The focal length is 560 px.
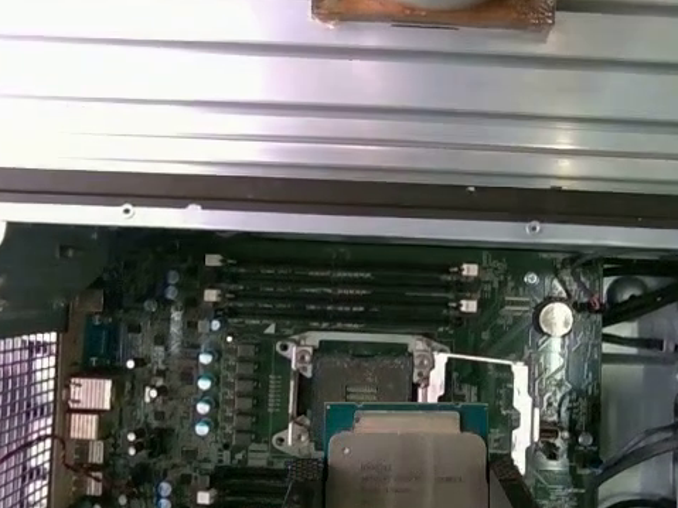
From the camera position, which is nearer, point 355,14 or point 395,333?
point 395,333

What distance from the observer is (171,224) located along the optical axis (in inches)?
7.61

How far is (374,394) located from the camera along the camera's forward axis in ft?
1.084

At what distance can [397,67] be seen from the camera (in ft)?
1.204

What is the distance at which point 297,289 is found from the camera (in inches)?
13.26

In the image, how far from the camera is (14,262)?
227 millimetres

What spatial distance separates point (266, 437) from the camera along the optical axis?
0.334 meters

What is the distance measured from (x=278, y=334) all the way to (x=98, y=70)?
0.212m

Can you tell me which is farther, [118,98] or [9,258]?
[118,98]

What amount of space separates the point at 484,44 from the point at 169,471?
33.2 cm

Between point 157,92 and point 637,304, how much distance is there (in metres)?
0.335

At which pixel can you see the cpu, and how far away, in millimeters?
[404, 490], 148 millimeters

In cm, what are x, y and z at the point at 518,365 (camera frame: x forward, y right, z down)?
(28.4, 9.3, 5.8)

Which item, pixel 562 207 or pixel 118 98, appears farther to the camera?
pixel 118 98

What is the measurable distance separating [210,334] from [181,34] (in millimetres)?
198

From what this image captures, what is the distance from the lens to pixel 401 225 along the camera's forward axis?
7.41 inches

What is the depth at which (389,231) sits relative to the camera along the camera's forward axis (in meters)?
0.189

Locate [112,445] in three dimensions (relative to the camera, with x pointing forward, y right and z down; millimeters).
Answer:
(333, -132, 112)
